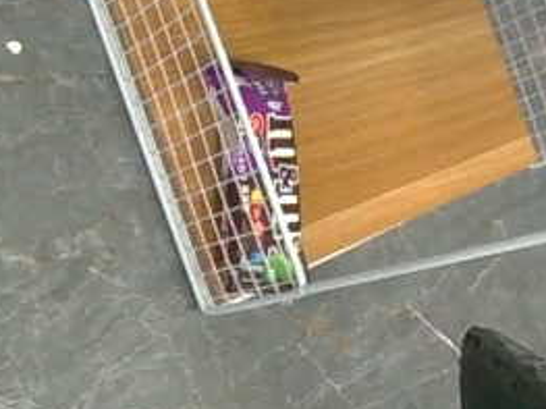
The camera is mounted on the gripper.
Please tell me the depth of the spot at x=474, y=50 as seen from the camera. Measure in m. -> The spot at x=474, y=50 sits about 0.615 m away.
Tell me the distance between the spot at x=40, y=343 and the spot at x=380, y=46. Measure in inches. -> Best guess: 11.2 in.
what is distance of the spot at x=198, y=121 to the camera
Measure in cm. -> Roughly 45.8 cm.
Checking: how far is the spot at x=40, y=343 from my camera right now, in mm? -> Approximately 401 mm.
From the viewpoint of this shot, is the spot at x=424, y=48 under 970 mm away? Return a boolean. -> True
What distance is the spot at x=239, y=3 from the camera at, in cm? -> 49.8 cm.
